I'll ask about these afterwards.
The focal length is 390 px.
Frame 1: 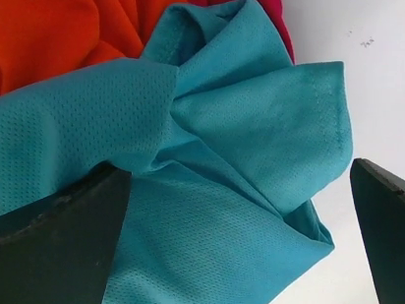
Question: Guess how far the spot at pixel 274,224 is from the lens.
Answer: about 17.5 cm

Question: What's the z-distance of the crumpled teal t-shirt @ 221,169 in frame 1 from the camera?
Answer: about 15.9 cm

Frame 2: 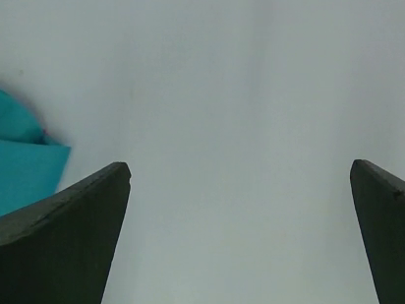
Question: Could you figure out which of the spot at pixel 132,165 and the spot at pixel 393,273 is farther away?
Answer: the spot at pixel 132,165

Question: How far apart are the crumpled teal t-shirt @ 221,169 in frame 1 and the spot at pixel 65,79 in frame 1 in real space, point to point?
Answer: about 6.8 cm

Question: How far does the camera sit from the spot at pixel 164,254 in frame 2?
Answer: about 51.5 cm

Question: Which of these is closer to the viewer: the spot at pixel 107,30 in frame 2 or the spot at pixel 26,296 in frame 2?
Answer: the spot at pixel 26,296 in frame 2

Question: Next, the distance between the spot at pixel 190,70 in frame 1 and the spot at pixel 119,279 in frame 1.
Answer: about 8.3 cm

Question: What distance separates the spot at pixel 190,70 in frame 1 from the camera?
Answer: about 14.8 cm

